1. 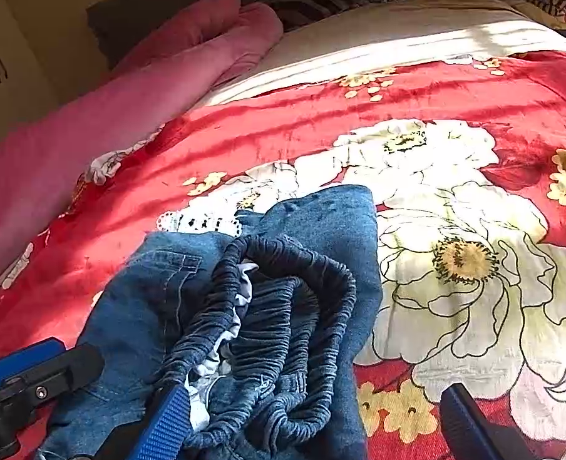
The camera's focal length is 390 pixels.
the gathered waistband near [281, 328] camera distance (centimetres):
15.6
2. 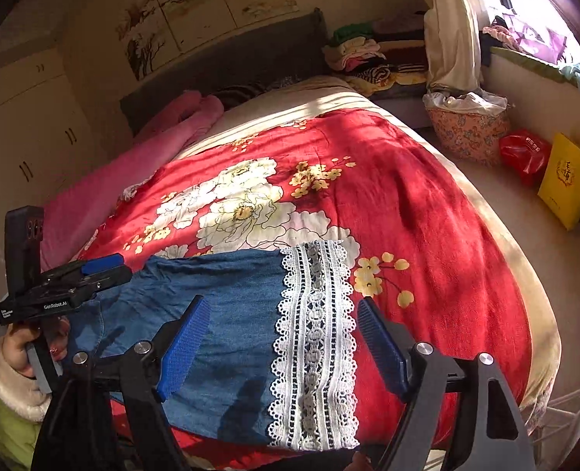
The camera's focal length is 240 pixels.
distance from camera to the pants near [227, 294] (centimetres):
24.9
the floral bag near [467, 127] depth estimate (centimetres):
90.8
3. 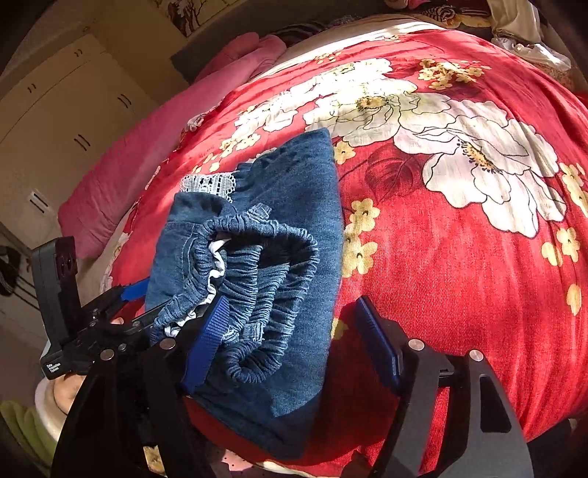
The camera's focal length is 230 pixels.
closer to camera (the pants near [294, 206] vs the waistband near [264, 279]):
waistband
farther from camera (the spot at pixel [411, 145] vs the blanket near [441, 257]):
spot at pixel [411, 145]
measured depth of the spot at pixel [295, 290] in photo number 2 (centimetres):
22.5
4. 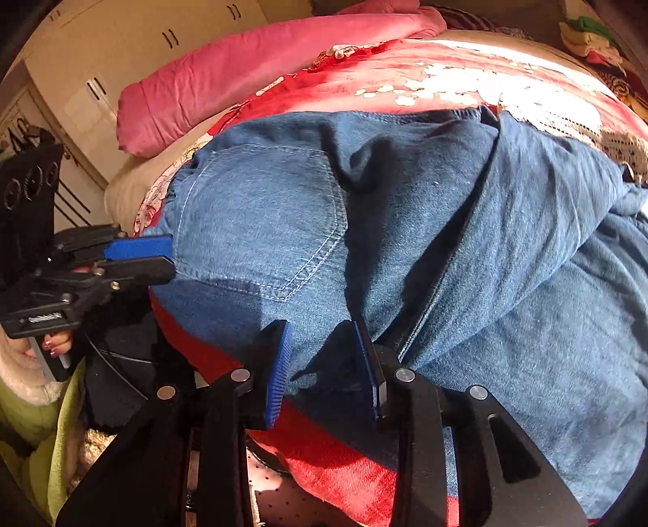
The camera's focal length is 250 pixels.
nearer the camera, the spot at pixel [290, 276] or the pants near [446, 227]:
pants near [446, 227]
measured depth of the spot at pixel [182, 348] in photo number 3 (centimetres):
7.0
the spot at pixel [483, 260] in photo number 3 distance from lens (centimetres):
8.7
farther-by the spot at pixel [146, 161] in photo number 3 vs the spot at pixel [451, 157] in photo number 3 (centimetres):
46.9
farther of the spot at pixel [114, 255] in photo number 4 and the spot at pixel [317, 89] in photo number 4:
spot at pixel [317, 89] in photo number 4
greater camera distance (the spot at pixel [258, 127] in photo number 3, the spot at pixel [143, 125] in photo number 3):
spot at pixel [143, 125] in photo number 3
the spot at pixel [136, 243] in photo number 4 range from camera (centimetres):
13.7
